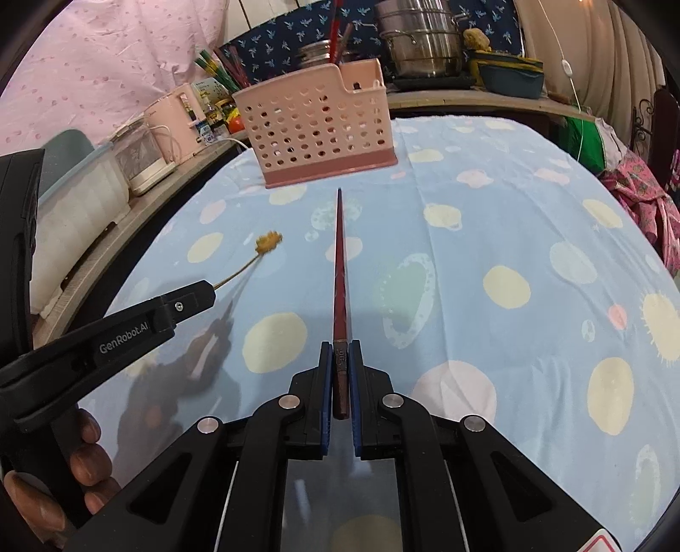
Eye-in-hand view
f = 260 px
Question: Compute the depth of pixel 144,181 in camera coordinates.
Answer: In camera coordinates, pixel 144,181 has a depth of 0.531 metres.

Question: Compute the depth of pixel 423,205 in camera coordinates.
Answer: In camera coordinates, pixel 423,205 has a depth of 0.224 metres.

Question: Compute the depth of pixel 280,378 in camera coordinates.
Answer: In camera coordinates, pixel 280,378 has a depth of 0.146 metres.

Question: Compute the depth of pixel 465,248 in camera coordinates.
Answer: In camera coordinates, pixel 465,248 has a depth of 0.177 metres.

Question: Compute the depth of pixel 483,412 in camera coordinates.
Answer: In camera coordinates, pixel 483,412 has a depth of 0.104 metres.

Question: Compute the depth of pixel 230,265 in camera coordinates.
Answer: In camera coordinates, pixel 230,265 has a depth of 0.236 metres.

